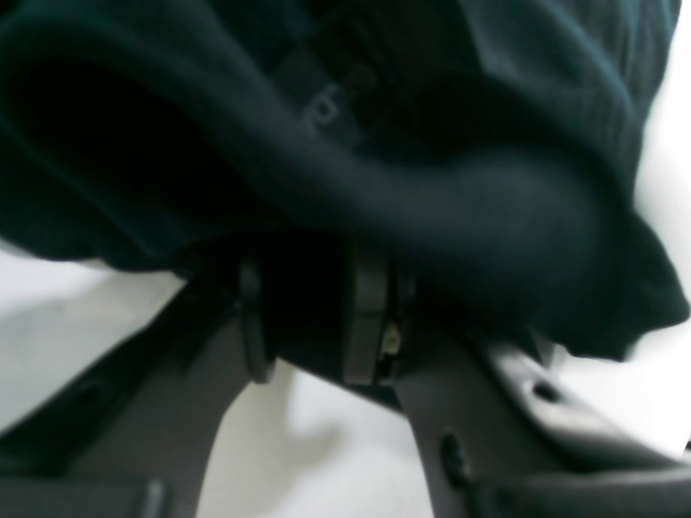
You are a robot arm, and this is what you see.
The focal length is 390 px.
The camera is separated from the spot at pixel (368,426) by 118 millimetres.
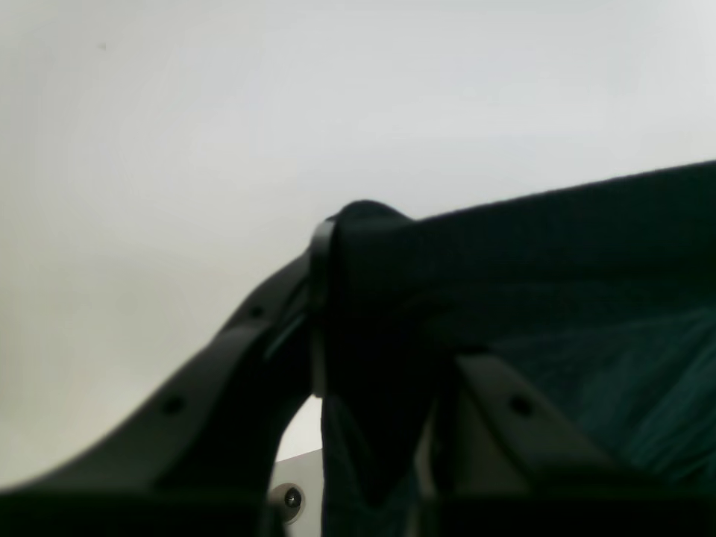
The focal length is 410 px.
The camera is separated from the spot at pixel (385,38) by 391 millimetres.
